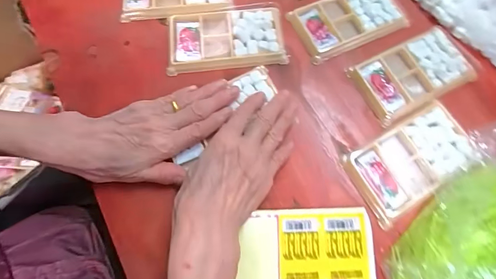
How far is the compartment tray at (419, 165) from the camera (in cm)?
33.5
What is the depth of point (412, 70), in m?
0.370
